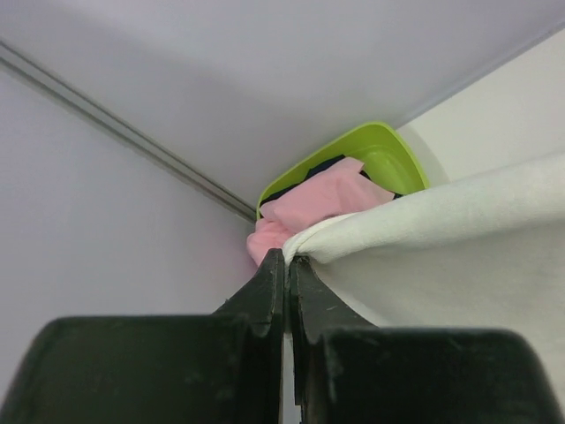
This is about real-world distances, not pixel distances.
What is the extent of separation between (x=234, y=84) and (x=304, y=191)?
9.50 inches

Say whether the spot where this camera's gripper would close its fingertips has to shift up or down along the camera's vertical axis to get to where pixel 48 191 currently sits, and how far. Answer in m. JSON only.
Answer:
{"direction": "up", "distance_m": 0.048}

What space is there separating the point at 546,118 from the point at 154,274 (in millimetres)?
723

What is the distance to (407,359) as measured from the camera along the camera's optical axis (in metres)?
0.03

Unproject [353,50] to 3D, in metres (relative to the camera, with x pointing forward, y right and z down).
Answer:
(0.627, 0.122, -0.296)

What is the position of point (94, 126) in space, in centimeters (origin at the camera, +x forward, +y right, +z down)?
(58.9, -33.3, -14.8)

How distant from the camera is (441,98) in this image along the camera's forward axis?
0.74 metres

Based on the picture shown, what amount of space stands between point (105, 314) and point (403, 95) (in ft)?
2.23

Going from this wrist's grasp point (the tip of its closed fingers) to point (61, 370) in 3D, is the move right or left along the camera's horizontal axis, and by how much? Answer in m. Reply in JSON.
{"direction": "left", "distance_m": 0.022}

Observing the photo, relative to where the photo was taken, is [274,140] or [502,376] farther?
[274,140]

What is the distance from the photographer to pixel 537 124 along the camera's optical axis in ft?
2.00

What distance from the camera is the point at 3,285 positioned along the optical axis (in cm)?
35.7

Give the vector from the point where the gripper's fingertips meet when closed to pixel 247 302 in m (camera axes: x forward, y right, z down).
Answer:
(-0.062, -0.011, 0.004)

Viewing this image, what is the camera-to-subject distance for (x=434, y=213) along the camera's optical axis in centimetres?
13.2

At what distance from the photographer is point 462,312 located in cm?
15.7

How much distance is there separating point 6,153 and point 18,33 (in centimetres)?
18.9

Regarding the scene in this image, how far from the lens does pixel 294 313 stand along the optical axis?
8.4 cm

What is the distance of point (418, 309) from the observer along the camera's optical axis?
0.16 m

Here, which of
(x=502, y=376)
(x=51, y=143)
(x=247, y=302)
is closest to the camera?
(x=502, y=376)

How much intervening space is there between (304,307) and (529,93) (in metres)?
0.76

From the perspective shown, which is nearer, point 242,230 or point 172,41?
point 172,41

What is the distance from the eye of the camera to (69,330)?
34mm

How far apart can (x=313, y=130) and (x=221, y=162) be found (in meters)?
0.22

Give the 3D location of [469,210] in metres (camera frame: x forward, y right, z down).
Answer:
(0.130, 0.069, -0.001)

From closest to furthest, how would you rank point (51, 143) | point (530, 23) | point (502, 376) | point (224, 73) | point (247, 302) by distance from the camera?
point (502, 376) → point (247, 302) → point (51, 143) → point (224, 73) → point (530, 23)

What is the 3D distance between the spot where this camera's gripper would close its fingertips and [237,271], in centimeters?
61.3

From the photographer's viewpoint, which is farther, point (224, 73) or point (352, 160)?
point (352, 160)
